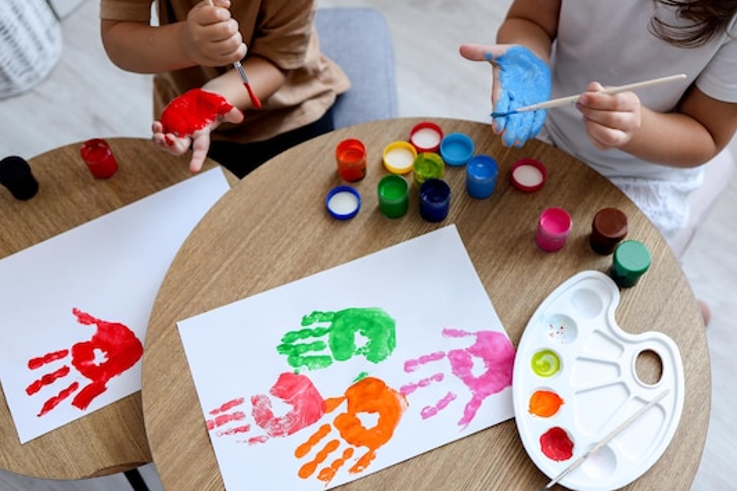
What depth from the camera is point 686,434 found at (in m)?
0.82

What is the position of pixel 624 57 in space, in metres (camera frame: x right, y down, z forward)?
(0.41, -0.30, 1.10)

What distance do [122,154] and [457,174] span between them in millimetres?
560

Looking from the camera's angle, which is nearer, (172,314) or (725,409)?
(172,314)

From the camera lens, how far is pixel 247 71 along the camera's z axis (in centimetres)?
120

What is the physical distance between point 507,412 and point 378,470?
0.56 feet

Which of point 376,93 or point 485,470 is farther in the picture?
point 376,93

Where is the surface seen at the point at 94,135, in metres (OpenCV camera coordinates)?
(-0.75, -0.30, 1.95)

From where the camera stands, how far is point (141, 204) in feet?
3.69

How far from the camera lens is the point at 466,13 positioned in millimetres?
2112

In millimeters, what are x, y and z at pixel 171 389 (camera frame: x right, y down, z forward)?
(-247, 180, 880)

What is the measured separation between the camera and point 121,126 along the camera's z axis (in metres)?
1.95

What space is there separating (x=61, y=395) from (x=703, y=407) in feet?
2.76

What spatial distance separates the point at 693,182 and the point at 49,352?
3.56ft

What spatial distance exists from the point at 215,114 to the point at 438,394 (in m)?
0.58

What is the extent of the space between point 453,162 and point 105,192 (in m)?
0.56

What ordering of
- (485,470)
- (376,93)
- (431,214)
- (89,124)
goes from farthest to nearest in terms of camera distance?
(89,124) > (376,93) > (431,214) > (485,470)

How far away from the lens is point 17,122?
197 centimetres

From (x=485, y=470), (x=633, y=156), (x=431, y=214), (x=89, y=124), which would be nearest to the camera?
(x=485, y=470)

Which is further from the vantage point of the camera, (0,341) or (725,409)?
(725,409)

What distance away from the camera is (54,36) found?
6.68ft

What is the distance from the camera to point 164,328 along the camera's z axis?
921mm

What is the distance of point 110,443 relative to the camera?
3.09ft
